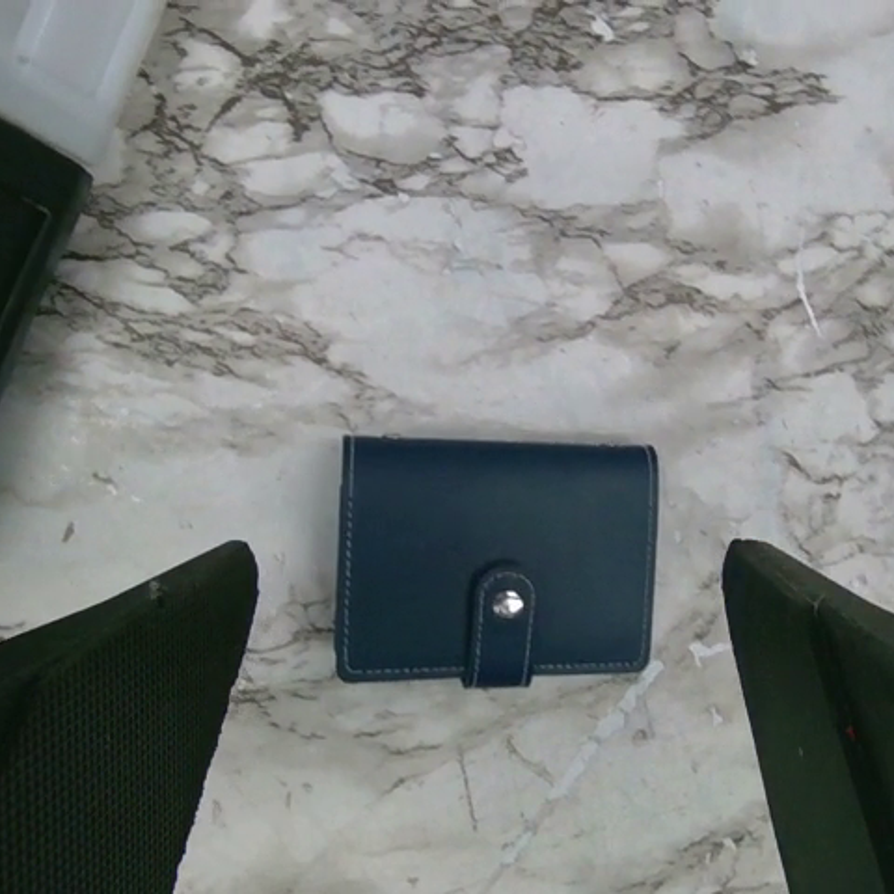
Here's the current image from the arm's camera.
Question: I need the width of the card holder at 496,529. A rough figure will do.
Answer: ~10 centimeters

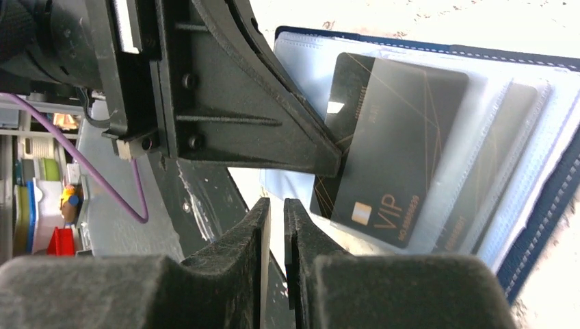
Question: I need the width of the dark card at 395,99. A rough figure will do.
Answer: ~6 centimeters

